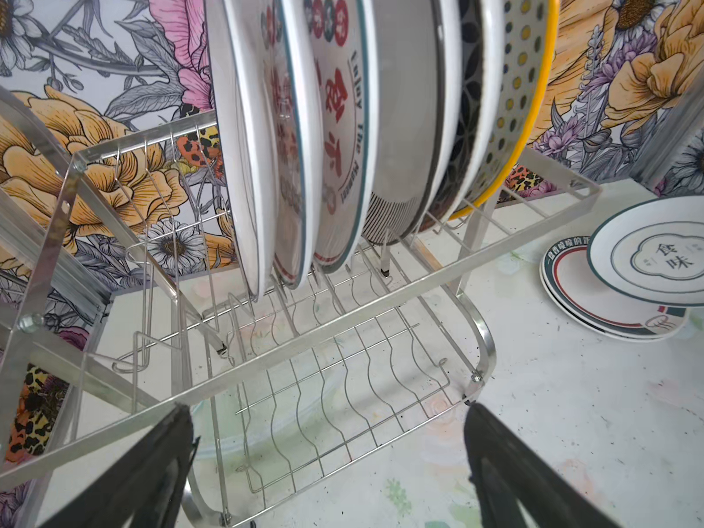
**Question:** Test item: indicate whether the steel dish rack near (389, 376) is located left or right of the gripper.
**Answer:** Right.

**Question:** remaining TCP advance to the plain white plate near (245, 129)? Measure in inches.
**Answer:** 2.2 in.

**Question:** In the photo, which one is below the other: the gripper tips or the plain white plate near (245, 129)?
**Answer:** The gripper tips.

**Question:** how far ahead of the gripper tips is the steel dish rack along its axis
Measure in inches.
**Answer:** 9.8 in.

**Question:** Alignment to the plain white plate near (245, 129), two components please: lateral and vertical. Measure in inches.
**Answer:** Left by 1.2 in; up by 3.0 in.

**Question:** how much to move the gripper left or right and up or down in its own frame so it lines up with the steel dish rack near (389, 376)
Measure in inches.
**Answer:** Right by 3.5 in; down by 10.0 in.

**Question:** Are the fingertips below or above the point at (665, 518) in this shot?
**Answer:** Above.

